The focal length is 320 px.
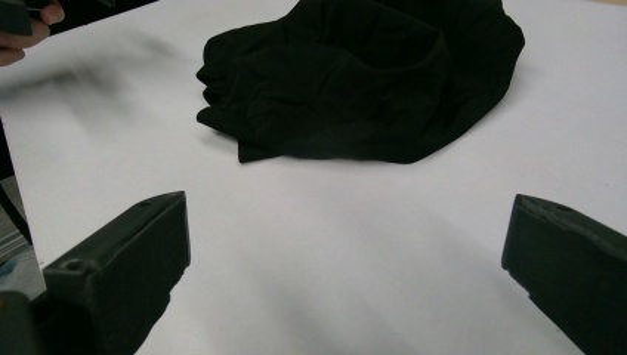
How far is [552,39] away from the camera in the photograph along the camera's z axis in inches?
10.20

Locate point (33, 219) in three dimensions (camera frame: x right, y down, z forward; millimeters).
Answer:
(-183, 27, 209)

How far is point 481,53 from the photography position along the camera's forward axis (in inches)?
9.04

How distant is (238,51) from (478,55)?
19.8 cm

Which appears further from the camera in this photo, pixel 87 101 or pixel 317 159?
pixel 87 101

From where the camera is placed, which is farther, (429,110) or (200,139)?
(200,139)

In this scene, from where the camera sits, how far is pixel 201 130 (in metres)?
0.249

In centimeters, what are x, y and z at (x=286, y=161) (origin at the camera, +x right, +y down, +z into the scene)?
(-1.7, -1.1, 21.1)

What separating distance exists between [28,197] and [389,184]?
24.7 centimetres

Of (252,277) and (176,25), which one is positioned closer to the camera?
(252,277)

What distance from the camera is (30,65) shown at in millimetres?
387

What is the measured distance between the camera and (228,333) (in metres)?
0.143

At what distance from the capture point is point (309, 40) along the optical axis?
221mm

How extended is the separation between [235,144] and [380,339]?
0.158 m

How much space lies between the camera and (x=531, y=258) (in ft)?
0.264

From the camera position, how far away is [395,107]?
190 mm

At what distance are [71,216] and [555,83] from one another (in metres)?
0.336

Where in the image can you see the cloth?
(361,82)
